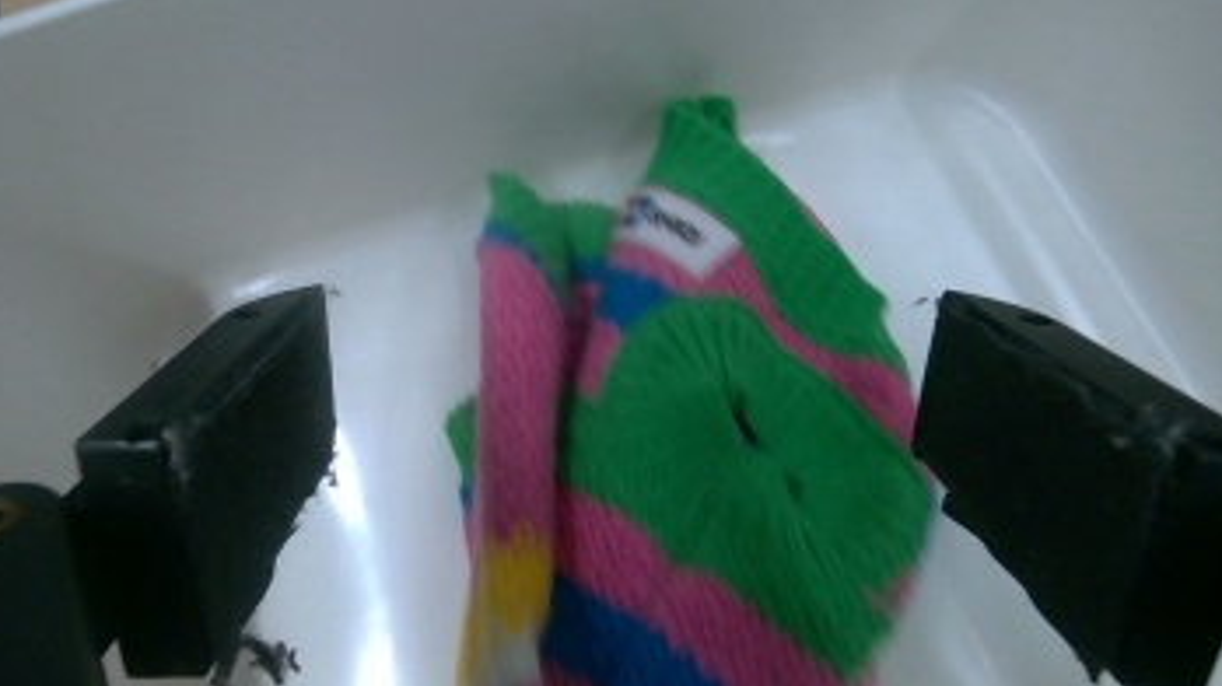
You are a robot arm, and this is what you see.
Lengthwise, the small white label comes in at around 2.5 centimetres.
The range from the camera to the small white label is 17.0 centimetres.
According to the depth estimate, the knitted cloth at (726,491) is 13.6 centimetres from the camera.
